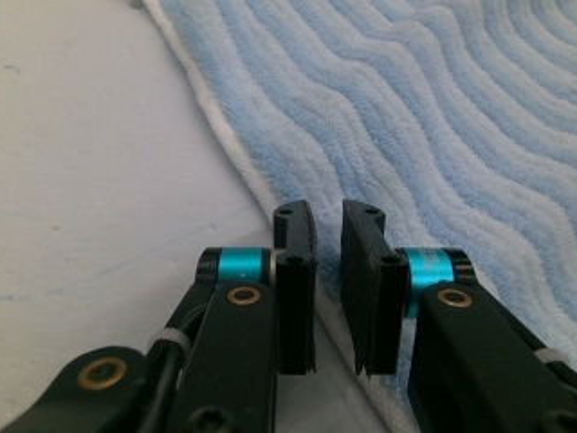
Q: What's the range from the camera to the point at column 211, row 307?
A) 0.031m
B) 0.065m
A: B)
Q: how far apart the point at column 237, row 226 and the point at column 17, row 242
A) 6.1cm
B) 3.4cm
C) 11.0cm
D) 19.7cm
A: A)
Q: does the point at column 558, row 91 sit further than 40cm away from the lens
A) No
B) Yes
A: A)
